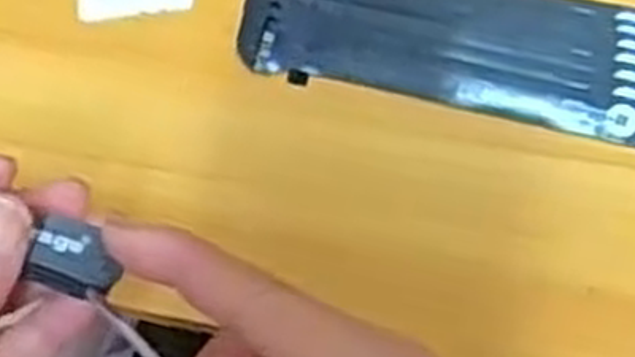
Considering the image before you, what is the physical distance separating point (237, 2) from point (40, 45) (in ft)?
0.280

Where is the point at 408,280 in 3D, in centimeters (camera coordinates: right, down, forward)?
(3.4, 3.8, 44.9)

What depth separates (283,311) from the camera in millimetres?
277

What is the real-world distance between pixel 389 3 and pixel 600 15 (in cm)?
8.8

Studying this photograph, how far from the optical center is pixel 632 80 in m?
0.479

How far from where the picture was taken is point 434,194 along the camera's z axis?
1.506ft

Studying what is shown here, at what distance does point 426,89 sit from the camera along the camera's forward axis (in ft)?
1.583

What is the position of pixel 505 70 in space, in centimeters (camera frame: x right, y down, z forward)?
(7.7, -4.4, 48.4)

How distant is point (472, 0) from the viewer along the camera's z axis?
49.9cm

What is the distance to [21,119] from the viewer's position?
47.5 cm

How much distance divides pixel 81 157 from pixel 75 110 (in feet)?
0.073

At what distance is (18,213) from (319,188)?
0.211 m

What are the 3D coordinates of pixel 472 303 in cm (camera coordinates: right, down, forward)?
(5.8, 4.7, 44.5)

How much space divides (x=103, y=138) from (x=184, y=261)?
0.204 meters

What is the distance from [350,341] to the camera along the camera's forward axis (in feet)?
0.893

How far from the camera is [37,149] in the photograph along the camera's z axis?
1.542ft

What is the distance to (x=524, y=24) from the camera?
49.4 cm
